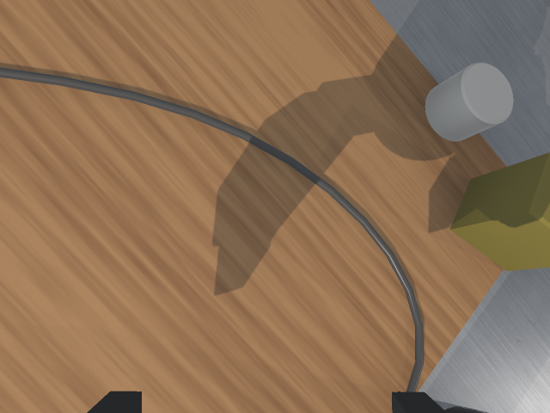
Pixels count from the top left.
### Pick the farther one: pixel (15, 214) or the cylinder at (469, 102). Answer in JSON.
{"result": "cylinder at (469, 102)"}

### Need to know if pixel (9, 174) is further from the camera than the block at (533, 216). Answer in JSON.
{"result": false}

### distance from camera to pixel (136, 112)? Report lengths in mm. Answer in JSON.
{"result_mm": 209}

